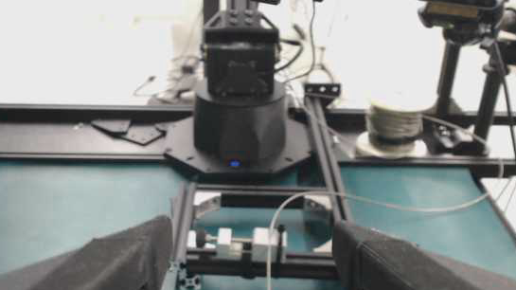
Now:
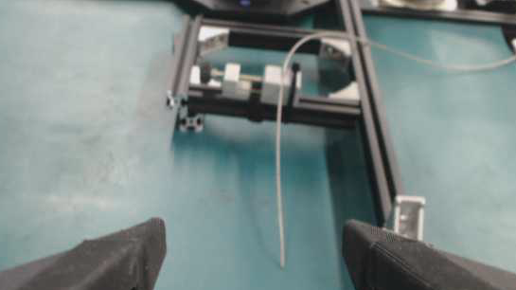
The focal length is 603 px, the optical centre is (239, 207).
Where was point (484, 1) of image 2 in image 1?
[451, 144]
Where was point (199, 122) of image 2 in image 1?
[197, 282]
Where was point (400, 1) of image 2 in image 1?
[373, 151]
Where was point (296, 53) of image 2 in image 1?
[283, 210]
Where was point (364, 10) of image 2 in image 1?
[341, 163]
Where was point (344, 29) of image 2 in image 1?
[324, 185]
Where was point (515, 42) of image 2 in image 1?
[483, 181]
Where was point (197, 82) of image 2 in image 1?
[194, 246]
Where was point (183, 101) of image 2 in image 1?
[181, 265]
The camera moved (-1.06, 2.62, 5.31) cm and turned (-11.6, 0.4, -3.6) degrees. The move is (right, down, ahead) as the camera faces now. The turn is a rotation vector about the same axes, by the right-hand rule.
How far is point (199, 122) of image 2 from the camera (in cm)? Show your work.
Match in image 1: (197, 282)
Lens distortion: small
Corrected for the turn = (197, 282) rotated by (11.6, -0.4, 3.6) degrees = (192, 157)
Parallax in y = 157 - 122 = 35 px
Pixels from centre = 157 - 207 = -50 px
Depth = (focal length * move down - pixels from centre * move ahead) / parallax = (603 * 2.62 - (-50) * 5.31) / 35 = (1579.86 - (-265.5)) / 35 = 1845.36 / 35 = 52.7 cm
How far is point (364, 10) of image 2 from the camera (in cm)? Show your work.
Match in image 1: (341, 163)
Lens distortion: small
Corrected for the turn = (341, 163) rotated by (11.6, -0.4, 3.6) degrees = (347, 44)
Parallax in y = 44 - 10 = 34 px
Pixels from centre = 44 - 207 = -163 px
Depth = (focal length * move down - pixels from centre * move ahead) / parallax = (603 * 2.62 - (-163) * 5.31) / 34 = (1579.86 - (-865.53)) / 34 = 2445.39 / 34 = 71.9 cm
